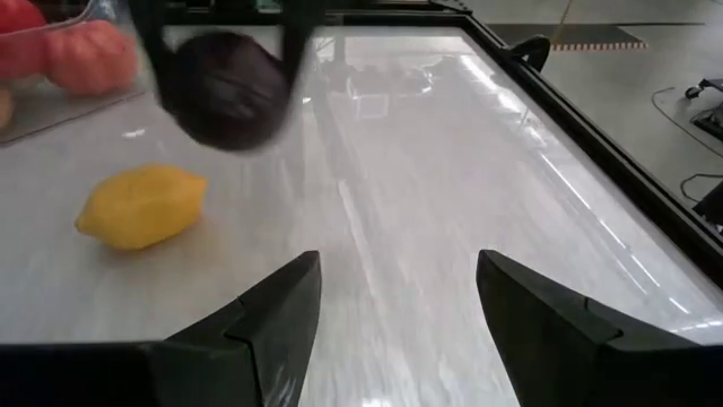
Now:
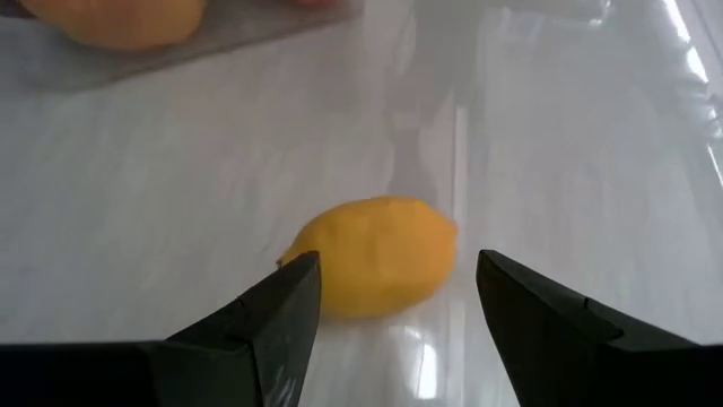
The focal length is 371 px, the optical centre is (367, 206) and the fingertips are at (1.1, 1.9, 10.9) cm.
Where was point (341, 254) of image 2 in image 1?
[112, 200]
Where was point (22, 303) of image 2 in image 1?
out of view
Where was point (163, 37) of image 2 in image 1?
out of view
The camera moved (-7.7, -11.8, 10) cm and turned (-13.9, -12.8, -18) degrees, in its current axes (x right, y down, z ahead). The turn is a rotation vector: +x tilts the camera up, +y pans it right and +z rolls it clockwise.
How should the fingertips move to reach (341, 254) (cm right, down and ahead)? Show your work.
Same point in image 1: (112, 200)
Lens distortion: small
With the camera's turn undone = (112, 200) rotated by (13.9, 12.8, 18) degrees = (235, 52)
Parallax in y = 52 - 254 = -202 px
Pixels from centre = 52 - 206 = -154 px
Depth = (focal length * move down - pixels from centre * move ahead) / parallax = (371 * (-11.8) - (-154) * 10) / (-202) = (-4377.8 - (-1540)) / (-202) = -2837.8 / (-202) = 14.0 cm
Right of the camera = (x - centre x) * depth / focal length = (341 - 367) * 14.0 / 371 = -1.0 cm
Down from the camera = (y - centre y) * depth / focal length = (254 - 206) * 14.0 / 371 = 1.8 cm
From the fingertips = (right, down, depth) - fingertips = (-1.0, 1.8, 14.0) - (1.1, 1.9, 10.9) = (-2.1, -0.1, 3.1) cm
Between the fingers? no
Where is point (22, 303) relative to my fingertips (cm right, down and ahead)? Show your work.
Same point in image 1: out of view, so can't triangulate
Depth ~ 15.8 cm
Right of the camera ~ -14.9 cm
Down from the camera ~ 4.2 cm
From the fingertips = (right, down, depth) - fingertips = (-14.9, 4.2, 15.8) - (1.1, 1.9, 10.9) = (-16.0, 2.3, 4.9) cm
Between the fingers? no
